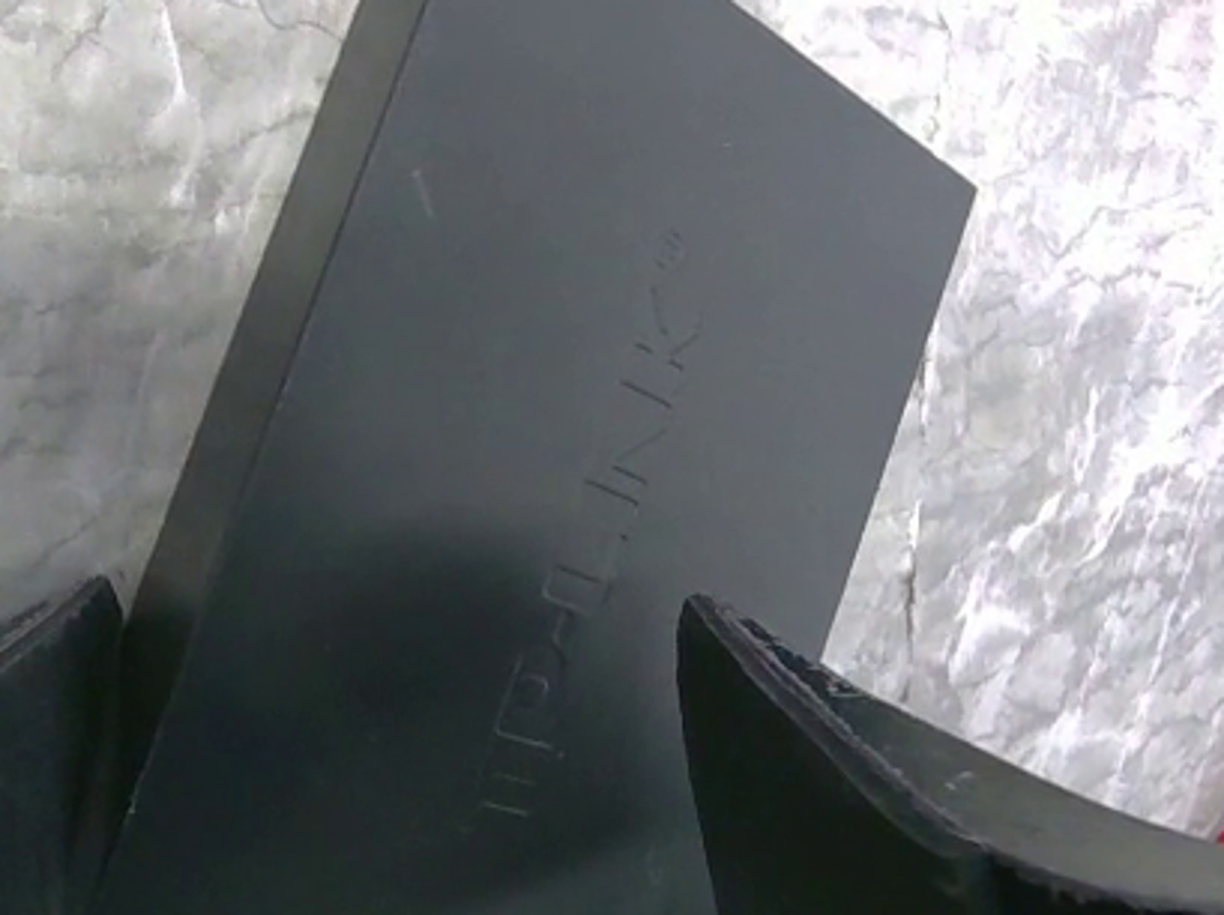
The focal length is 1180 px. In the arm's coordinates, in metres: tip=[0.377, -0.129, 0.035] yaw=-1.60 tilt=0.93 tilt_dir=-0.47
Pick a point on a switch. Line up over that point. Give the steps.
Switch: at (534, 506)
Going straight down, the gripper lands at: (392, 619)
Error right in the image ≈ 0.018 m
Error up in the image ≈ 0.015 m
Image right, in the arm's axes = (cos(yaw), sin(yaw)) = (cos(-1.60), sin(-1.60)) = (-0.029, -1.000)
Image up, in the arm's axes = (-sin(yaw), cos(yaw)) = (1.000, -0.029)
Move = error right × image right + error up × image up = 0.018 × (-0.029, -1.000) + 0.015 × (1.000, -0.029) = (0.014, -0.018) m
Goal = tip + move = (0.377, -0.129) + (0.014, -0.018) = (0.391, -0.147) m
Distance to move = √(0.014² + (-0.018)²) = 0.023 m
Already lined up (within 0.02 m)? 0.023 ≥ 0.02, so no
